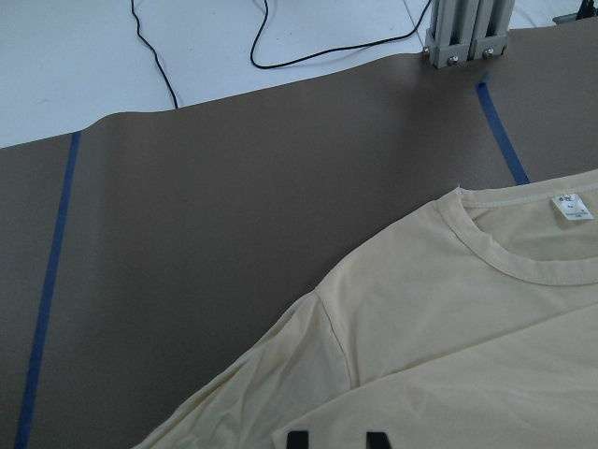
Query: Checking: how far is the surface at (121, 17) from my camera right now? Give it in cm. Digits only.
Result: 73.5
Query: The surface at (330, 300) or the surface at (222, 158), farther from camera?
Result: surface at (222, 158)
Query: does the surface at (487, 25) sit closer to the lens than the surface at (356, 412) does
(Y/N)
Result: N
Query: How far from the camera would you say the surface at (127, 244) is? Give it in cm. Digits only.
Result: 37.3
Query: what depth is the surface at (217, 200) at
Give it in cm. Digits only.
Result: 37.9
